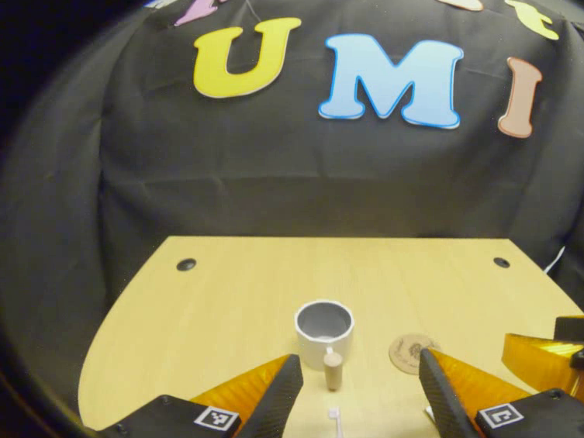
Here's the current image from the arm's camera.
1. Distance between the cup at (323,329) and the spot at (279,308) please
I need it in cm.
15.1 centimetres
2. I'd like the distance from the camera to the cup at (323,329). I need it in cm.
35.3 centimetres
3. Would you say the counter at (229,301) or the spot at (335,228) is farther from the camera?
The spot at (335,228)
4. Checking: how far is the spot at (376,288) from my camera right now in cm?
51.5 centimetres
5. How far is the spot at (334,151) from me, looking through this camera in cm?
67.5 centimetres
6. Tell me how far into the scene the spot at (399,369) sits, measured from the camera. I need it in cm.
30.6 centimetres
7. Which of the spot at (289,64) or the spot at (279,308) is the shorter distance from the camera?
The spot at (279,308)
8. How far off is the spot at (395,283) from whoever took this picture in cm?
52.5 centimetres
